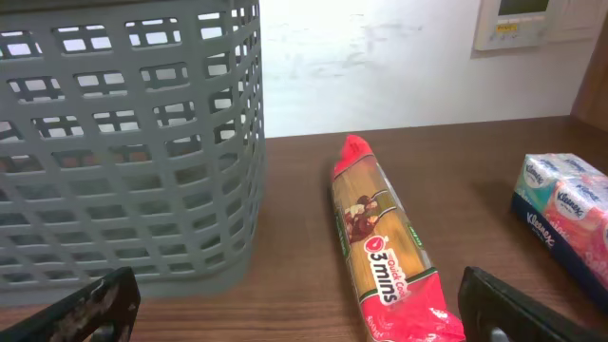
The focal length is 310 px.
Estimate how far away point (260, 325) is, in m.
0.268
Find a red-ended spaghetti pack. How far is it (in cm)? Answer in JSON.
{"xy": [386, 252], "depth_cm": 27.2}
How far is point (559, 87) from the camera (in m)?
0.597
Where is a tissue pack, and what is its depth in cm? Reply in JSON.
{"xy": [565, 205], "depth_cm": 28.7}
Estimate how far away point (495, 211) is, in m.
0.378
